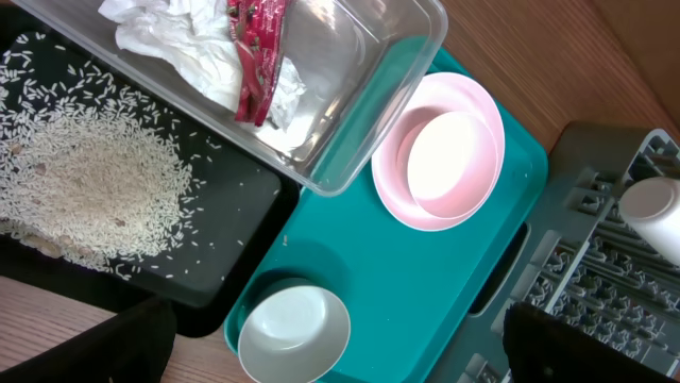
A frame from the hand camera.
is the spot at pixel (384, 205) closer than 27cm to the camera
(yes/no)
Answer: No
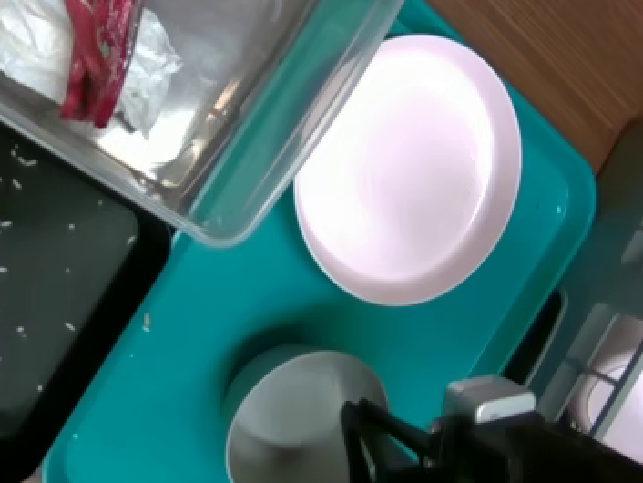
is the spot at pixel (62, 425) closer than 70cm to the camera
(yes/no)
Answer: Yes
